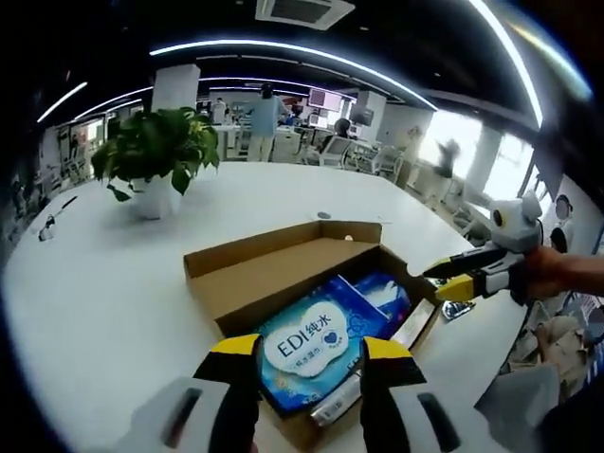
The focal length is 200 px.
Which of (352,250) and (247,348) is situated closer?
(247,348)

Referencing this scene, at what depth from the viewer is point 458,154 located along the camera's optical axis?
3234 millimetres

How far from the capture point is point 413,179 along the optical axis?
395.9 cm

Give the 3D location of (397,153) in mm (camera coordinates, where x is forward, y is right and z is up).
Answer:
(2960, 1599, 1283)

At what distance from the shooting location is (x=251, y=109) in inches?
86.11

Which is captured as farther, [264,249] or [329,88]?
[329,88]

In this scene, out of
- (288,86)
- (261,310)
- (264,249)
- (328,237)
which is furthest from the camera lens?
(288,86)

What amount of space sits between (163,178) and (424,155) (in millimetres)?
5114

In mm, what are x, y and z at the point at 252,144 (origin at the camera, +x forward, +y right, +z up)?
(2474, -663, 1107)

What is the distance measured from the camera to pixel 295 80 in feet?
15.261

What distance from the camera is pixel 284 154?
2837mm

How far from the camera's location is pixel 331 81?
4.450 meters

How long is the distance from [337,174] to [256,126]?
1839mm

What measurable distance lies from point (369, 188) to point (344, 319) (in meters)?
0.813

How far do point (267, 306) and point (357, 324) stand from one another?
0.380 feet

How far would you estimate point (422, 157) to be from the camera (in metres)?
4.026

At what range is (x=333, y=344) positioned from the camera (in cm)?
20.2

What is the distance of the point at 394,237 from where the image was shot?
550 millimetres

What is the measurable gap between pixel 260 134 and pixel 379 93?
389.5 centimetres

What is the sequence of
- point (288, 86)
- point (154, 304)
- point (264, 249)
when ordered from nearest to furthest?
point (154, 304) → point (264, 249) → point (288, 86)

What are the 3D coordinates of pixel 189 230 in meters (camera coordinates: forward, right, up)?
(0.418, -0.266, -0.005)

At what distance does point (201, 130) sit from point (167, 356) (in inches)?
20.26

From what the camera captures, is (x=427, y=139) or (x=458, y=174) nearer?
(x=458, y=174)
